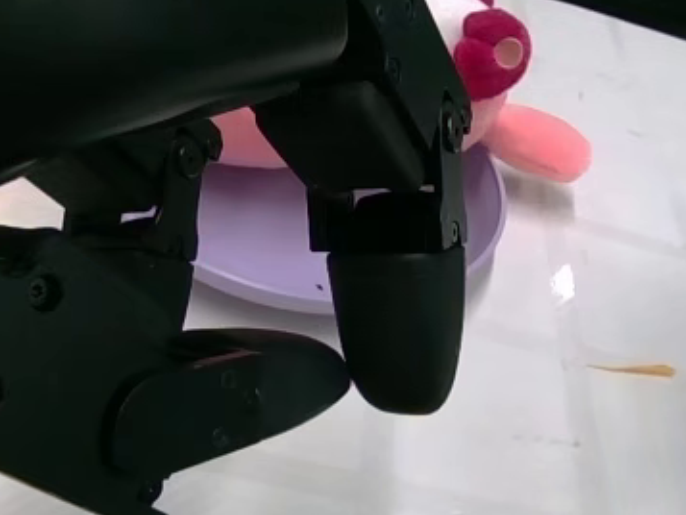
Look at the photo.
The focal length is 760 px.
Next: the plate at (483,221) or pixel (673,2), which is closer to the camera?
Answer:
the plate at (483,221)
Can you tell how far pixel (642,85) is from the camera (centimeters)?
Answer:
~53.5 cm
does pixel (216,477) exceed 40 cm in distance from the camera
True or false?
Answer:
false
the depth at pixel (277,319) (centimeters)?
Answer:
~29.1 cm
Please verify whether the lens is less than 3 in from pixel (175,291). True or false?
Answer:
false
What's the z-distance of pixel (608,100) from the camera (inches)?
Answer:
~19.9 in
